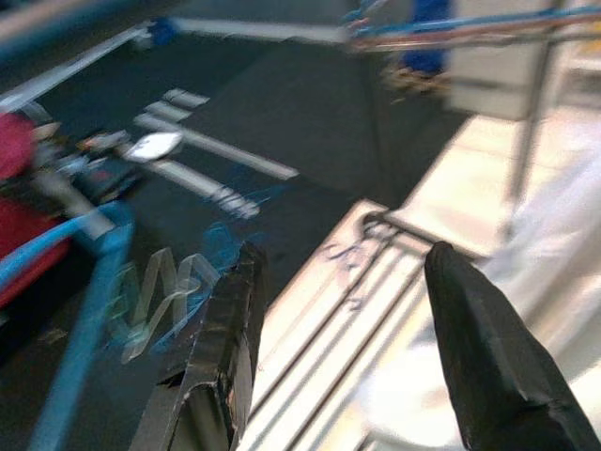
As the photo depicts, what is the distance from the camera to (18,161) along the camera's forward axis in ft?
3.446

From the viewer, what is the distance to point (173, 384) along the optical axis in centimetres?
6.3

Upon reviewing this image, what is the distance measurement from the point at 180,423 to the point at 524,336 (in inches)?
2.41

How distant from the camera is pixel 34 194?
1.015 m

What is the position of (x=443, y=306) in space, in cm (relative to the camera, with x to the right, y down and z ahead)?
(3.1, 1.8, 8.4)

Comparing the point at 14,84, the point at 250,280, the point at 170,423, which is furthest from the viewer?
the point at 14,84

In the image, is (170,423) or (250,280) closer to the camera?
(170,423)

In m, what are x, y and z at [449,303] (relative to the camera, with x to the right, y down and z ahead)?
(0.032, 0.017, 0.082)

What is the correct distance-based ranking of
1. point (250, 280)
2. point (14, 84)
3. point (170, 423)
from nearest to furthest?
1. point (170, 423)
2. point (250, 280)
3. point (14, 84)

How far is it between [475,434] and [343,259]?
1042 millimetres

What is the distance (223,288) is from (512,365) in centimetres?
5.7

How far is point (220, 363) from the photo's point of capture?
6.5 centimetres

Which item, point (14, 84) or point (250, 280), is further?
point (14, 84)

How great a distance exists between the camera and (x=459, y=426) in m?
0.079

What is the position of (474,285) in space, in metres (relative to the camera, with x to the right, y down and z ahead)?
(0.037, 0.013, 0.082)

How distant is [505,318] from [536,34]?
1.687ft

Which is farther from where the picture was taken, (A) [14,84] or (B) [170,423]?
(A) [14,84]

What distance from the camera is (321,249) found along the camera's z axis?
1142 millimetres

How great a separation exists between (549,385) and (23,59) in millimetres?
170

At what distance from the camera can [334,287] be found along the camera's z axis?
1.056 metres

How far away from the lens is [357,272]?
3.510ft

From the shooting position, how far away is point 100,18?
13.5 centimetres

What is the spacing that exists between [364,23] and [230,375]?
1.770 feet
